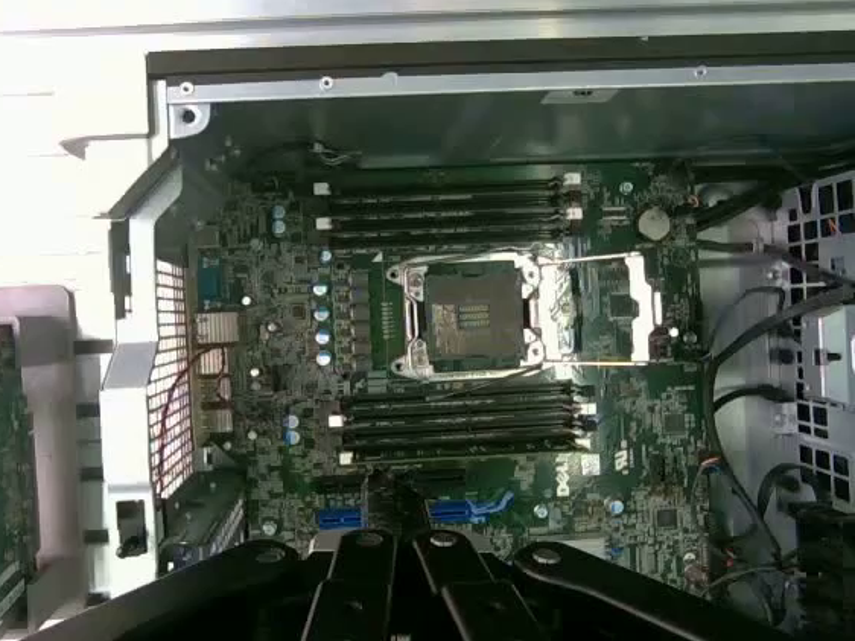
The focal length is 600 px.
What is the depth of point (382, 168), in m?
0.358
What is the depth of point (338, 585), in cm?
8.9
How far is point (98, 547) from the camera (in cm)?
37.5
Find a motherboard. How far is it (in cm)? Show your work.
Position in the image: (481, 331)
Edge pixels: (197, 374), (699, 374)
Apparent size = 699 - 197 = 502 px
Physical size ≈ 30.2 cm
Distance from the camera = focal length * physical size / apparent size = 600 * 30.2 / 502 = 36.1 cm
